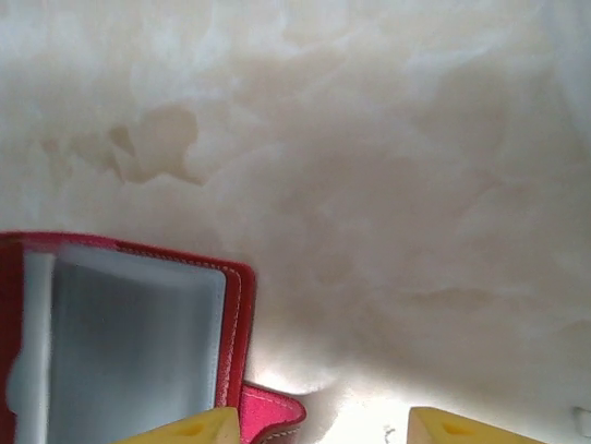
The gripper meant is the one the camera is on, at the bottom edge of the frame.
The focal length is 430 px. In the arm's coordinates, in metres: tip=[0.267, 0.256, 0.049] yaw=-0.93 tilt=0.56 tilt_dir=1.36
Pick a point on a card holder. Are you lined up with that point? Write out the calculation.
Card holder: pixel (132, 332)
Where the gripper would land: (371, 378)
Error right in the image ≈ -0.084 m
Error up in the image ≈ 0.010 m
Image right, in the arm's axes = (cos(yaw), sin(yaw)) = (cos(-0.93), sin(-0.93)) = (0.598, -0.802)
Image up, in the arm's axes = (-sin(yaw), cos(yaw)) = (0.802, 0.598)
Move = error right × image right + error up × image up = -0.084 × (0.598, -0.802) + 0.010 × (0.802, 0.598) = (-0.042, 0.073) m
New position = tip + move = (0.267, 0.256) + (-0.042, 0.073) = (0.225, 0.329) m
Distance to move = √((-0.042)² + 0.073²) = 0.084 m
Lined up (within 0.02 m)? 0.084 ≥ 0.02, so no
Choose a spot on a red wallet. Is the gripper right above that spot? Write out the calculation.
Red wallet: pixel (268, 435)
Where the gripper would land: (371, 378)
Error right in the image ≈ -0.020 m
Error up in the image ≈ -0.010 m
Image right, in the arm's axes = (cos(yaw), sin(yaw)) = (cos(-0.93), sin(-0.93)) = (0.598, -0.802)
Image up, in the arm's axes = (-sin(yaw), cos(yaw)) = (0.802, 0.598)
Move = error right × image right + error up × image up = -0.020 × (0.598, -0.802) + (-0.010) × (0.802, 0.598) = (-0.020, 0.010) m
New position = tip + move = (0.267, 0.256) + (-0.020, 0.010) = (0.247, 0.266) m
Distance to move = √((-0.020)² + 0.010²) = 0.022 m
Lined up (within 0.02 m)? 0.022 ≥ 0.02, so no
